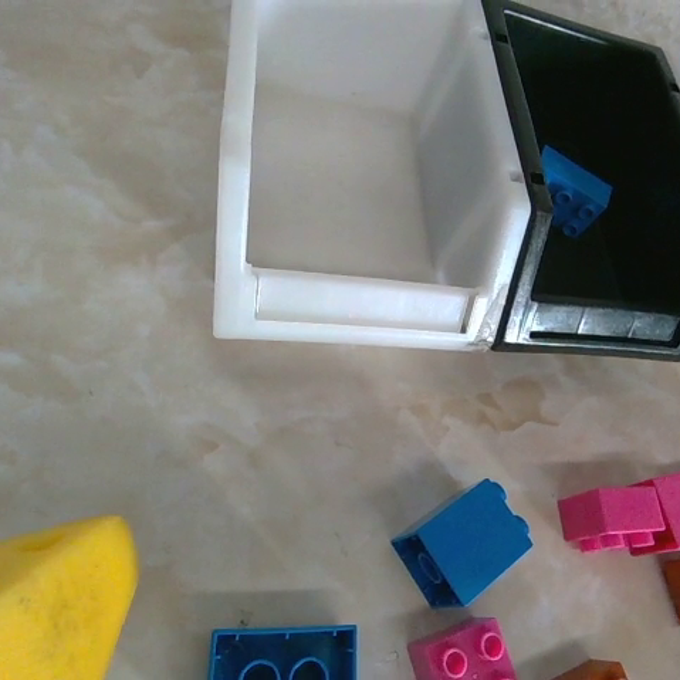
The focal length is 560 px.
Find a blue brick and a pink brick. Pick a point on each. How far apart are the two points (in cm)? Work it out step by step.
Blue brick: pixel (460, 550), depth ≈ 20.7 cm
Pink brick: pixel (466, 652), depth ≈ 20.4 cm
Gap in the image plane ≈ 3.7 cm
Depth gap = 20.7 - 20.4 = 0.3 cm
Total distance = √(gap in the image plane² + depth gap²) = √(3.7² + 0.3²) = 3.7 cm
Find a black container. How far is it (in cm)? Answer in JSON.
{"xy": [592, 77], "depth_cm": 32.7}
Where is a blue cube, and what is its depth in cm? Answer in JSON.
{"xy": [579, 195], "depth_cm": 31.7}
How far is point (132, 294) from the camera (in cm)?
23.9
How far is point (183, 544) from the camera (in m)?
0.205
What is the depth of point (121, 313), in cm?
23.4
